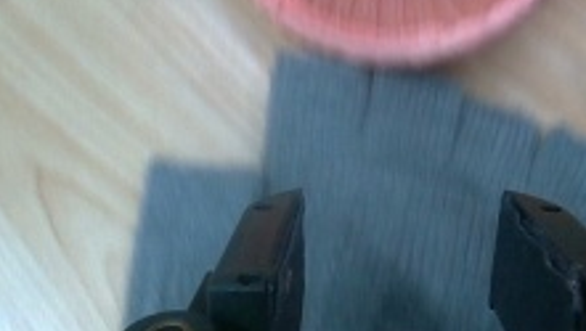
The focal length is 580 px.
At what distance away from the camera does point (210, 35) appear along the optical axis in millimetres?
173

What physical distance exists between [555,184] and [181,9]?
116 mm

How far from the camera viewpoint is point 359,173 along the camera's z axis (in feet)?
0.448

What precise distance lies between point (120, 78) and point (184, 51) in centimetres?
1.9

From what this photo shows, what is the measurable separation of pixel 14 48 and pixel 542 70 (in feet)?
0.495

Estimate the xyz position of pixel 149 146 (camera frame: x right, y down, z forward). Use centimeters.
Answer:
(-3.7, -0.5, 15.8)

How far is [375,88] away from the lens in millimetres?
146

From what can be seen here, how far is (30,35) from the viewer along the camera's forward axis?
17.6 cm

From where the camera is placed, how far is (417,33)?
0.134m

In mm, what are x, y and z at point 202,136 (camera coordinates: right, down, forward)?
(-24, -8, 158)

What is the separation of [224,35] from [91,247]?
0.230 feet

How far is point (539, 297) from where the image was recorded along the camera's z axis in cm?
7.7

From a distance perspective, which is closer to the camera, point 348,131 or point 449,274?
point 449,274

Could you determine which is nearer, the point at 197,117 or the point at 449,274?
the point at 449,274

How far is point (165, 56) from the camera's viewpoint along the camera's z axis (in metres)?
0.170

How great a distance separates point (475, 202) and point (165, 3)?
0.109 metres

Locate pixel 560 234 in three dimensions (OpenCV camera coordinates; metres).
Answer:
(0.039, 0.010, 0.080)

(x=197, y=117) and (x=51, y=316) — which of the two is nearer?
(x=51, y=316)

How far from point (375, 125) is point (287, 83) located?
0.025 meters

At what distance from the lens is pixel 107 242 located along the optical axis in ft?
0.482

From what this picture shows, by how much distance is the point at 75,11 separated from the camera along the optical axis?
179mm
